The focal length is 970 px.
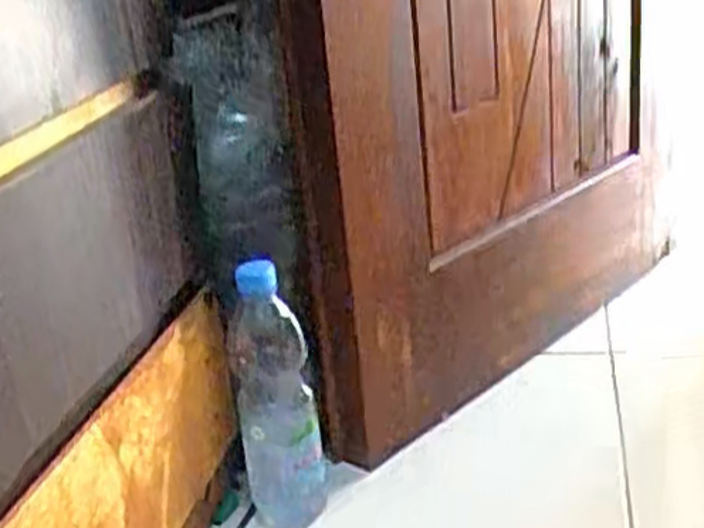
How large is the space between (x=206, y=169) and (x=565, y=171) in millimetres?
463

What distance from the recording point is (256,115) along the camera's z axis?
2.566 feet

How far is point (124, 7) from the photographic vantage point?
0.663 m

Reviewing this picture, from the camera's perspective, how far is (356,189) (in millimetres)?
1030

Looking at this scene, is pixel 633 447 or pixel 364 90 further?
pixel 633 447

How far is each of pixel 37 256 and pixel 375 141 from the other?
43.6 cm

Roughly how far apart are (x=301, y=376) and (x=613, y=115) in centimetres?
80.0

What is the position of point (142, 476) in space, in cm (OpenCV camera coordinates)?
(-14.9, 15.1, 68.5)

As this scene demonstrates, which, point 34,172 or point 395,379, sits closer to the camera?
point 34,172

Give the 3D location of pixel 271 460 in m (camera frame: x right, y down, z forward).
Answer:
(-0.068, 0.167, 0.818)

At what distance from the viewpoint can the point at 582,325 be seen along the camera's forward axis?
1.224m

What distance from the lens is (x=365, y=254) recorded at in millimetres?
1069

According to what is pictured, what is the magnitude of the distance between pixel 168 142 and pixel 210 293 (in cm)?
12.7

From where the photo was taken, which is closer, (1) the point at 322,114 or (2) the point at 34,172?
(2) the point at 34,172

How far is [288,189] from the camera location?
2.666ft

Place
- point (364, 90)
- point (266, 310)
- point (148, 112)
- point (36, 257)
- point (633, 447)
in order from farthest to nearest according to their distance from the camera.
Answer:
1. point (633, 447)
2. point (364, 90)
3. point (266, 310)
4. point (148, 112)
5. point (36, 257)

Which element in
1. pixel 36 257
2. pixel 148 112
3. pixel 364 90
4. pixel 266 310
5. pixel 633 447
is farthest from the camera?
pixel 633 447

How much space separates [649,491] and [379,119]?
1.972ft

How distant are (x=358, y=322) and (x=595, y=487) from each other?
0.488 meters

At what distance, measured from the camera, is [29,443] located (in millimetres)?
547

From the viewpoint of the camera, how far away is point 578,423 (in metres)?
1.141

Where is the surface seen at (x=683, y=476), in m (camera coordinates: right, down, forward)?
(0.393, 0.252, 1.160)

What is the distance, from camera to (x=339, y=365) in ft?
2.929
